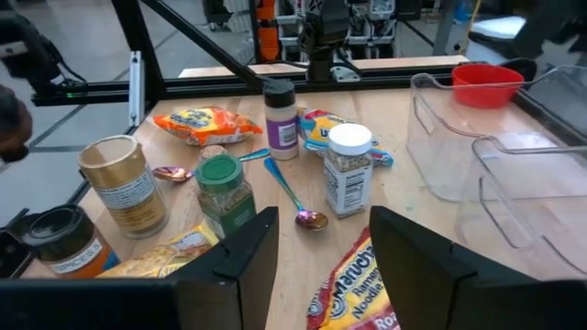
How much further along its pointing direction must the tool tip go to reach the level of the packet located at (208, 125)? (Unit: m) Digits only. 0.348
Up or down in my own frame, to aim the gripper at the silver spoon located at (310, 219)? down
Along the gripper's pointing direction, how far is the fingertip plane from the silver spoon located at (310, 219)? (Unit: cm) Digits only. 20.1
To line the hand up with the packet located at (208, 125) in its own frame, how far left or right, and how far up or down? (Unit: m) 0.142 left / 0.044 down
